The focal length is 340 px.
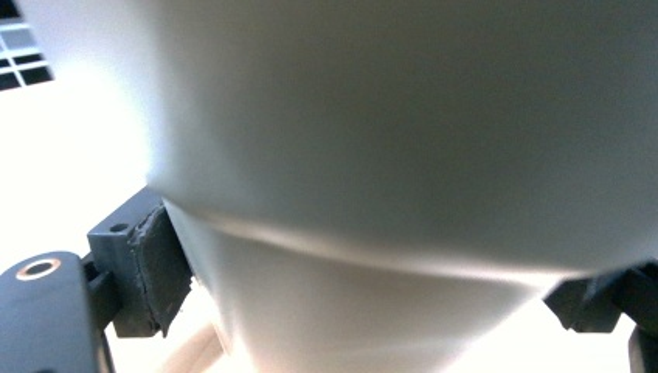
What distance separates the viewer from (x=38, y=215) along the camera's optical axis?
0.627 ft

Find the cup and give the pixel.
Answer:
[388, 156]

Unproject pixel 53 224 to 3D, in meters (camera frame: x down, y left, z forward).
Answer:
(0.021, 0.155, 0.187)

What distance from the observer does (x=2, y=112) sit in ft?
0.922

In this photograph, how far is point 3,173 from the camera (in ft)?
0.704

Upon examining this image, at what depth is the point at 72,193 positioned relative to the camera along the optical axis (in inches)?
8.17

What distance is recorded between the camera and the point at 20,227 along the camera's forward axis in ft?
0.602

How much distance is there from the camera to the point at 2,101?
297 mm

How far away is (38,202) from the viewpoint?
7.83 inches

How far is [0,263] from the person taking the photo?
0.539ft
